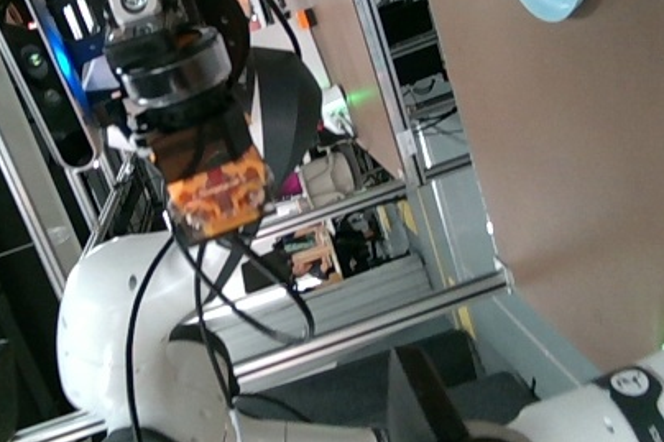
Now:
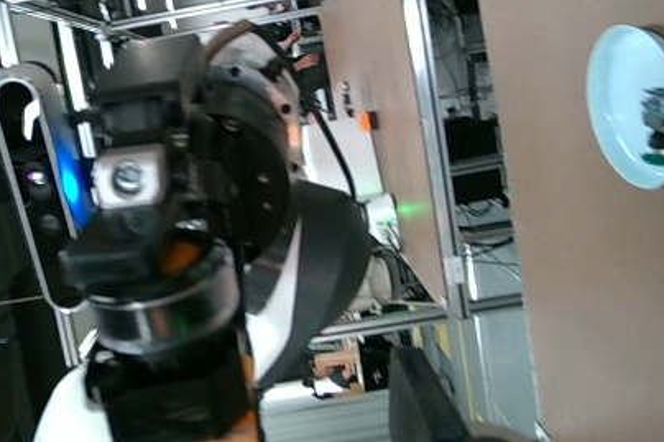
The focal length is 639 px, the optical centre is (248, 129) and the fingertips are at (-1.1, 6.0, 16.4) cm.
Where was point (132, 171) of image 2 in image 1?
out of view
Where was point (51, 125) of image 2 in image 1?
[38, 11]
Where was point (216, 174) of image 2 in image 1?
[193, 5]
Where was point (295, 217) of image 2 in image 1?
[252, 74]
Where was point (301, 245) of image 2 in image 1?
[261, 98]
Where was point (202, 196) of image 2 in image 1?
[187, 19]
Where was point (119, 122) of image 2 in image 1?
out of view
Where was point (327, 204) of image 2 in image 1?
[277, 62]
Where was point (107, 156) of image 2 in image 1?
out of view
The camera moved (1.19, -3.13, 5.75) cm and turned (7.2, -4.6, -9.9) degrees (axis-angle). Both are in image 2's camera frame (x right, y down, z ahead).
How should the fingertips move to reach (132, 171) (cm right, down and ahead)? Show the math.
Same point in image 1: out of view, so can't triangulate
Depth by eye ≈ 15.4 cm
Right of the camera = (x − centre x) × depth ÷ focal length = (132 − 248) × 15.4 ÷ 639 = -2.8 cm
Down from the camera = (y − centre y) × depth ÷ focal length = (171 − 129) × 15.4 ÷ 639 = 1.0 cm
Offset = (right, down, depth) − fingertips = (-2.8, 1.0, 15.4) − (-1.1, 6.0, 16.4) = (-1.7, -5.0, -1.0) cm
Would the fingertips close on that exact spot? no
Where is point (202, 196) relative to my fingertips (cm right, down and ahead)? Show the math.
Same point in image 1: (187, 19)
Lens distortion: small
With the camera's turn undone = (187, 19) rotated by (-7.2, 4.6, 9.9) degrees = (251, 96)
Disparity in y = 96 − 196 = -100 px
Pixels from centre = 96 − 129 = -33 px
Depth = (focal length × move down − pixels from centre × move ahead) ÷ disparity = (639 × (-3.13) − (-33) × 5.75) ÷ (-100) = (-2000.07 − (-189.75)) ÷ (-100) = -1810.32 ÷ (-100) = 18.1 cm
Right of the camera = (x − centre x) × depth ÷ focal length = (202 − 248) × 18.1 ÷ 639 = -1.3 cm
Down from the camera = (y − centre y) × depth ÷ focal length = (196 − 129) × 18.1 ÷ 639 = 1.9 cm
Offset = (right, down, depth) − fingertips = (-1.3, 1.9, 18.1) − (-1.1, 6.0, 16.4) = (-0.2, -4.1, 1.7) cm
Would the fingertips close on that exact spot? no
